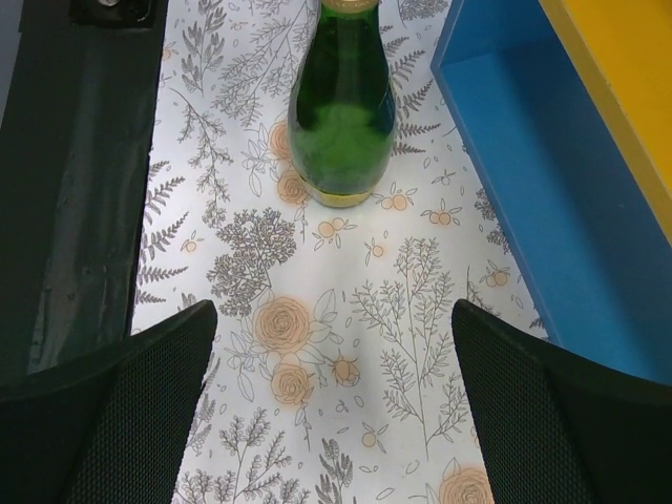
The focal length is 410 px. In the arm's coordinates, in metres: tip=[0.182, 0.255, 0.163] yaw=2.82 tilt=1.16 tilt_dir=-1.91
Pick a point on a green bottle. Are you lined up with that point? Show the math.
Green bottle: pixel (341, 102)
Where the gripper would land, going straight down: (328, 343)
Offset right in the image: about 0.005 m
Offset up in the image: about 0.105 m
Image right, in the arm's axes = (cos(yaw), sin(yaw)) = (cos(2.82), sin(2.82)) = (-0.949, 0.316)
Image up, in the arm's axes = (-sin(yaw), cos(yaw)) = (-0.316, -0.949)
Move = offset right * image right + offset up * image up = 0.005 * (-0.949, 0.316) + 0.105 * (-0.316, -0.949) = (-0.038, -0.098) m
Target = tip + move = (0.182, 0.255) + (-0.038, -0.098) = (0.144, 0.157) m
Length of the move = sqrt((-0.038)^2 + (-0.098)^2) = 0.105 m
Lined up (within 0.02 m)? 0.105 >= 0.02, so no
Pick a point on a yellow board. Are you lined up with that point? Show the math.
Yellow board: pixel (616, 41)
Where the gripper would land, going straight down: (328, 343)
Offset right in the image: about 0.131 m
Offset up in the image: about 0.125 m
Image right, in the arm's axes = (cos(yaw), sin(yaw)) = (cos(2.82), sin(2.82)) = (-0.949, 0.316)
Image up, in the arm's axes = (-sin(yaw), cos(yaw)) = (-0.316, -0.949)
Move = offset right * image right + offset up * image up = 0.131 * (-0.949, 0.316) + 0.125 * (-0.316, -0.949) = (-0.164, -0.077) m
Target = tip + move = (0.182, 0.255) + (-0.164, -0.077) = (0.018, 0.178) m
Length of the move = sqrt((-0.164)^2 + (-0.077)^2) = 0.181 m
Lined up (within 0.02 m)? 0.181 >= 0.02, so no
